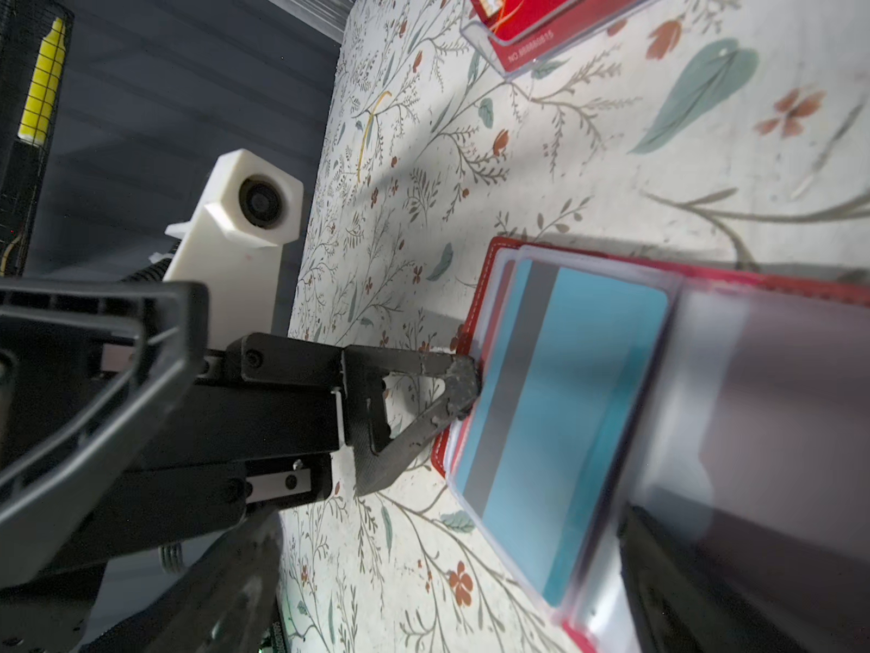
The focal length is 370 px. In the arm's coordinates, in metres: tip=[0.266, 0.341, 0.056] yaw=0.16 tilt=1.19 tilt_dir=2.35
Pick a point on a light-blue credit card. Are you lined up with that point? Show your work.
Light-blue credit card: at (560, 407)
Going straight down, the gripper lands at: (535, 519)
Gap right in the picture ≈ 0.015 m
Gap up in the picture ≈ 0.029 m
Picture right, in the arm's axes = (cos(yaw), sin(yaw)) = (cos(0.16), sin(0.16)) = (0.987, 0.159)
Picture up, in the arm's axes = (-sin(yaw), cos(yaw)) = (-0.159, 0.987)
Move = gap right × picture right + gap up × picture up = 0.015 × (0.987, 0.159) + 0.029 × (-0.159, 0.987) = (0.010, 0.031) m
Target = tip + move = (0.266, 0.341) + (0.010, 0.031) = (0.276, 0.372) m
Length of the move = √(0.010² + 0.031²) = 0.033 m
Lined up (within 0.02 m)? 0.033 ≥ 0.02, so no
